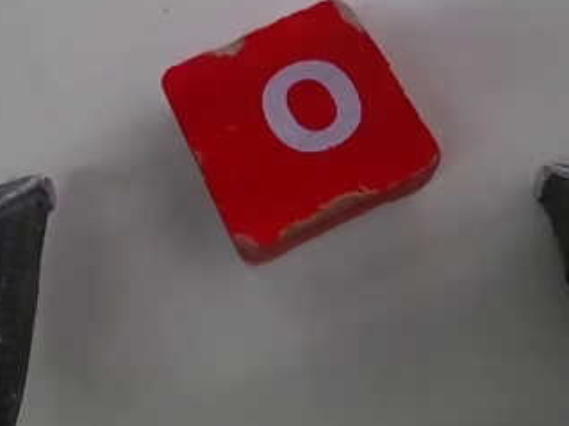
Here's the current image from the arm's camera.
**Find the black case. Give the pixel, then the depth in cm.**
Black case not visible.

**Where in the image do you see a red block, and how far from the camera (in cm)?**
(300, 127), 10.0 cm

